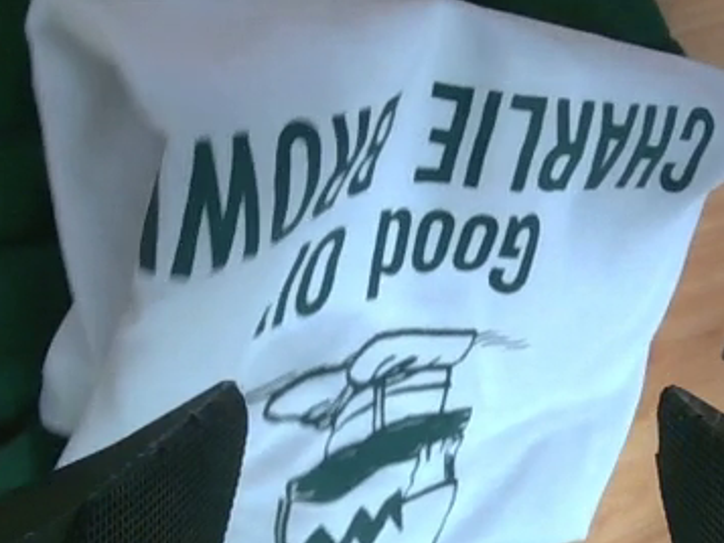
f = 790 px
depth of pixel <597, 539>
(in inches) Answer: Roughly 16.3 in from the viewpoint.
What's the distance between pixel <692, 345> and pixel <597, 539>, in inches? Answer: Just about 4.8 in.
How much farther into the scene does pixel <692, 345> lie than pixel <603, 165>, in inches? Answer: It's 5.3 in deeper.
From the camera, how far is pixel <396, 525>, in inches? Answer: 11.2 in, roughly.
